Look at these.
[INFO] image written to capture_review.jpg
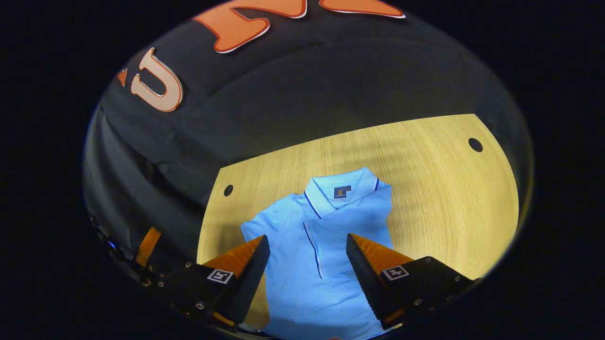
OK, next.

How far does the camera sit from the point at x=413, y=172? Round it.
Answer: about 11 inches
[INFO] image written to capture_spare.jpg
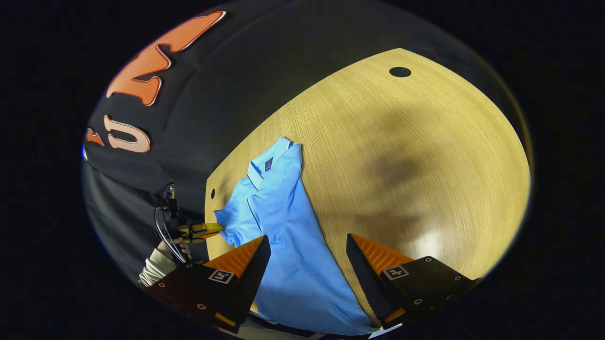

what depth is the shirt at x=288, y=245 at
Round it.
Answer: about 10 inches
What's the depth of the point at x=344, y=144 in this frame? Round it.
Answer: about 10 inches
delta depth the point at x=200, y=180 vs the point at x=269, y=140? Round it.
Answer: about 11 inches
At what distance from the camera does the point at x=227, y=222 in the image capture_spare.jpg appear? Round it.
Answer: about 17 inches
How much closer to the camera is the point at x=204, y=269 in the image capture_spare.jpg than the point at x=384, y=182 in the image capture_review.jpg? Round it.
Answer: 10 inches
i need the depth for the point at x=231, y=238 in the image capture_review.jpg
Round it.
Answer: about 16 inches
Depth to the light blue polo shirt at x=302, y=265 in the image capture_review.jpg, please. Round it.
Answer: about 11 inches
